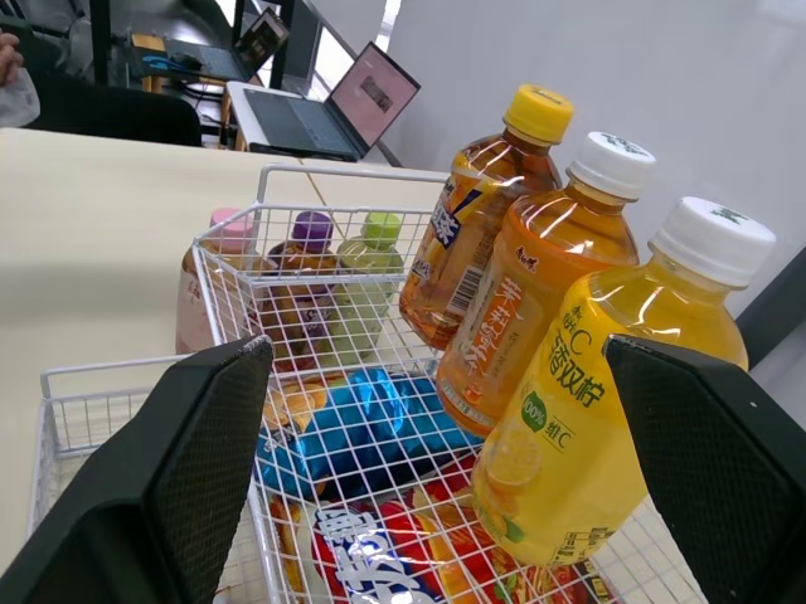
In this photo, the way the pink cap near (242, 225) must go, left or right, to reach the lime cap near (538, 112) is right.
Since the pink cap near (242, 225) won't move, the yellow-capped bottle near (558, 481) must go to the left in the image to meet it.
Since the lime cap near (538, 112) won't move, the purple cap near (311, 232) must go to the right in the image to meet it.
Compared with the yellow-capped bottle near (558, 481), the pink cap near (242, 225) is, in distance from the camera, farther.
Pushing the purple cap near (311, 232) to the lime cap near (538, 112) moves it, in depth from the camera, closer
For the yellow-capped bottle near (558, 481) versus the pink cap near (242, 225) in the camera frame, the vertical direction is down.
